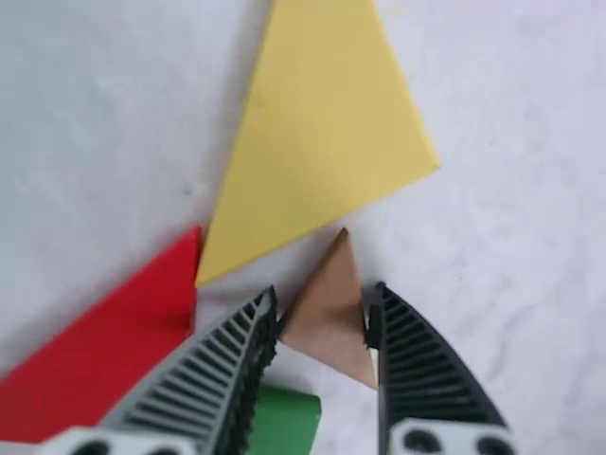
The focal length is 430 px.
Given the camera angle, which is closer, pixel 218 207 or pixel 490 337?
pixel 218 207

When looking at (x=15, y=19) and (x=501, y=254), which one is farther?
(x=501, y=254)

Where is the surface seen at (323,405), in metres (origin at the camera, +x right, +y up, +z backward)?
(0.006, -0.052, -0.126)

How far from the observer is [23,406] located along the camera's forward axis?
0.112 meters

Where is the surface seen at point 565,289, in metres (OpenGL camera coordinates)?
(0.073, -0.017, -0.120)

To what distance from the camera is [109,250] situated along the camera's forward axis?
0.111 m

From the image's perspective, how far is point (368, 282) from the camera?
0.381ft

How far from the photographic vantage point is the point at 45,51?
97mm

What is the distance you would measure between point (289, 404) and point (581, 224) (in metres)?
0.092

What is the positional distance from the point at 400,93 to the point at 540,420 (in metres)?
0.108

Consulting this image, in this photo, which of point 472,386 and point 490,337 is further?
point 490,337

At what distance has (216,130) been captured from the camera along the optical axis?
10.4cm

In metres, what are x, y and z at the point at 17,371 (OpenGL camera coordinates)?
(-0.073, -0.037, -0.109)

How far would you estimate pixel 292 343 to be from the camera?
113 mm

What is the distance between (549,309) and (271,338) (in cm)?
7.9

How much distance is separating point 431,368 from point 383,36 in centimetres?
7.2

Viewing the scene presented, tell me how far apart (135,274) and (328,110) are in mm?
60

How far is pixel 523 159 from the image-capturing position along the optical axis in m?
0.109

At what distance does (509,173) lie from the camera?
110 mm

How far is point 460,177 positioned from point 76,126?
0.095 m

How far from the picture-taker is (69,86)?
10.0cm
